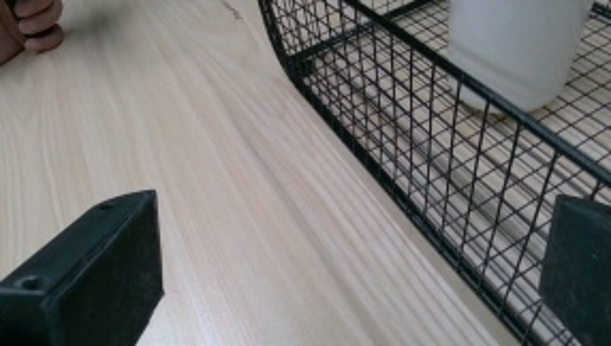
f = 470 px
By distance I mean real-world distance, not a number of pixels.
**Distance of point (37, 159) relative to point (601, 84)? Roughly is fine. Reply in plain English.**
37 cm

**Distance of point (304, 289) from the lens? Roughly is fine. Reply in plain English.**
Looks like 22 cm.

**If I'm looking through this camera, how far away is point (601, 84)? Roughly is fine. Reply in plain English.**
Roughly 27 cm from the viewpoint.

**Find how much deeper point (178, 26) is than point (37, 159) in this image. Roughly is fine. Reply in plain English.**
9 cm, approximately.

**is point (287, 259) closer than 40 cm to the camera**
yes

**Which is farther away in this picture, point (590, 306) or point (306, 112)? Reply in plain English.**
Point (306, 112) lies farther out.

